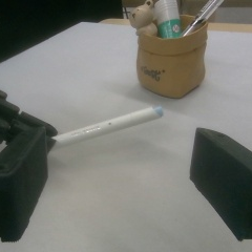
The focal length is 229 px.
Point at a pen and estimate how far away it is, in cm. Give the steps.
Pixel: (107, 126)
Edges: (51, 143), (161, 110)
Size in the image = √((161 - 51)² + (143 - 110)²) = 115 px
Real size ≈ 11.0 cm
Distance = focal length · real size / size in the image = 229 · 11.0 / 115 = 21.9 cm
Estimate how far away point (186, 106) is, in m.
0.268
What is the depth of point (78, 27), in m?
0.607
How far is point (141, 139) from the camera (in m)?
0.242
